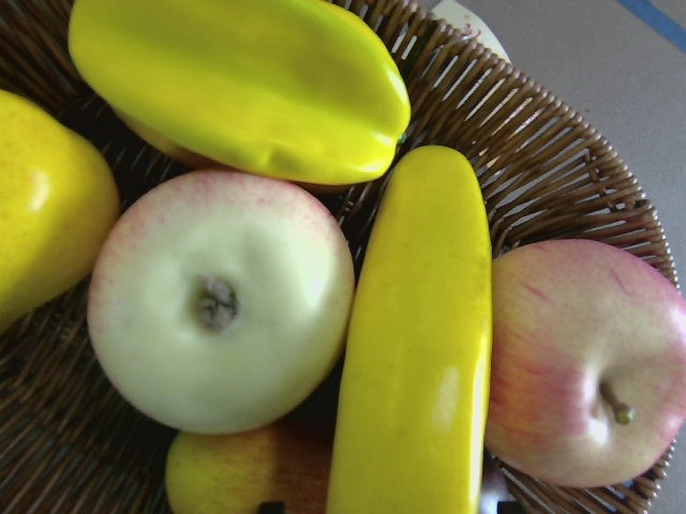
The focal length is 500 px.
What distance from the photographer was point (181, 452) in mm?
163

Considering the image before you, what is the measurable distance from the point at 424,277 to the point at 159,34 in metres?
0.096

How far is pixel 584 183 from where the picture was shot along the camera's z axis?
0.642 ft

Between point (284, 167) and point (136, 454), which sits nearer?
point (284, 167)

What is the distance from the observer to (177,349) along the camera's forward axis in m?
0.122

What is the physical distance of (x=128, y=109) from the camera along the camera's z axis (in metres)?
0.133

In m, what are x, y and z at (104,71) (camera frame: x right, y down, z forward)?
(-0.064, -0.049, 0.132)

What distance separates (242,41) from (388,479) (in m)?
0.116

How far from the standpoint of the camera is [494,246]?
22.0 cm

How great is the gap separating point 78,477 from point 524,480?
0.178 meters

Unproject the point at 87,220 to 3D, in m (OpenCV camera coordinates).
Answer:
(-0.070, -0.010, 0.134)

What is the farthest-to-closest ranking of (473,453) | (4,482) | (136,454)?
(136,454) → (4,482) → (473,453)

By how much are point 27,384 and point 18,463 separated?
0.088ft

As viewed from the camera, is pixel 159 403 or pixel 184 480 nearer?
pixel 159 403

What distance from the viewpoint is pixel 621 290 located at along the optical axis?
0.145 m

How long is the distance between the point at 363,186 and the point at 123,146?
3.62 inches

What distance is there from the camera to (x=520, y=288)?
0.494 ft

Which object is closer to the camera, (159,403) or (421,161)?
(159,403)

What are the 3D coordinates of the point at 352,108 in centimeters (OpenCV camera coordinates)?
(0.2, -4.1, 14.0)

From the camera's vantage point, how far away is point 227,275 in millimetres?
124

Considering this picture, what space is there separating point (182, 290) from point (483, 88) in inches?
5.07

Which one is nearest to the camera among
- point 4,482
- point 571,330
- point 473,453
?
point 473,453

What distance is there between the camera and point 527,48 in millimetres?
227
